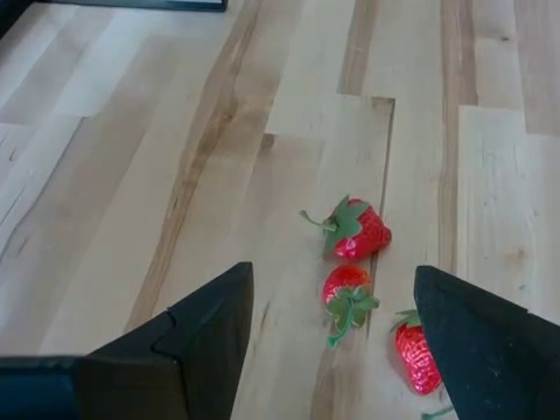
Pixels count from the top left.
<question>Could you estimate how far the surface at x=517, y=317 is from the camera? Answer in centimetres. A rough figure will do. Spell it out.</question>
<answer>Seven centimetres</answer>
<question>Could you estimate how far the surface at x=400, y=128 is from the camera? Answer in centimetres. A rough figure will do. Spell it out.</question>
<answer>Twenty-five centimetres</answer>
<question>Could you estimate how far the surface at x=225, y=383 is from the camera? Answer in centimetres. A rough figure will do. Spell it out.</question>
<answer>Eight centimetres</answer>
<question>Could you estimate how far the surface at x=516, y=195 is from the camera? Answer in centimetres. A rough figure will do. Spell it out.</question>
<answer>Twenty-two centimetres</answer>
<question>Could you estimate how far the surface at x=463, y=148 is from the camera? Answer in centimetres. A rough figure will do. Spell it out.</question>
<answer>Twenty-four centimetres</answer>
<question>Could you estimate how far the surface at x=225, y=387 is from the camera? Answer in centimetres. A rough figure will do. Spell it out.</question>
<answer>Eight centimetres</answer>
